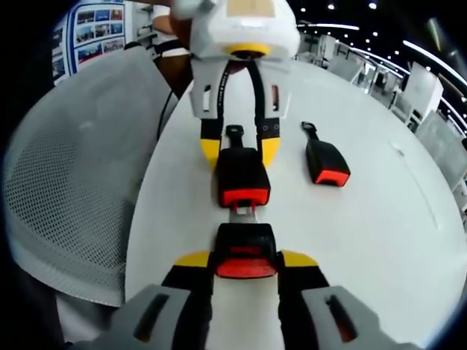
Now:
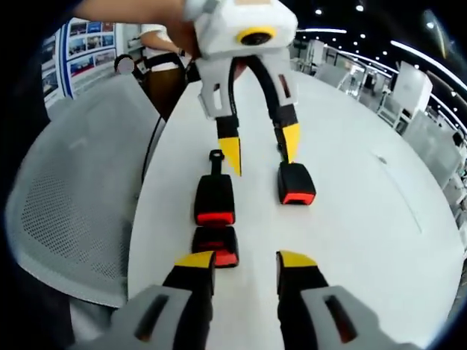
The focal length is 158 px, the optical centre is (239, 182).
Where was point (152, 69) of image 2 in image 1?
[163, 55]
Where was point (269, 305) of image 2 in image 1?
hidden
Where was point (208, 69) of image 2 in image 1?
moved
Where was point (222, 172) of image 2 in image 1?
[244, 146]
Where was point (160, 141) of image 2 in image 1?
[172, 117]
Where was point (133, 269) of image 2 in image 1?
[134, 259]
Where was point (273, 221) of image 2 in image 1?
[306, 202]
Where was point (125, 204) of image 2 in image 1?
[129, 182]
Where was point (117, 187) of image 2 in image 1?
[120, 162]
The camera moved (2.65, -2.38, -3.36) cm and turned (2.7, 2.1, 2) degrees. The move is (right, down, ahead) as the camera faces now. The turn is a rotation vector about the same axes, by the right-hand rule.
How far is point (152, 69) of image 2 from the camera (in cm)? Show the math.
Match in image 1: (163, 55)
Lens distortion: too large to triangulate
Depth by eye ≈ 79.7 cm
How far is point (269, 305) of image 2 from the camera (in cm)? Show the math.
Match in image 1: hidden, so can't triangulate
Depth by eye ≈ 13.4 cm
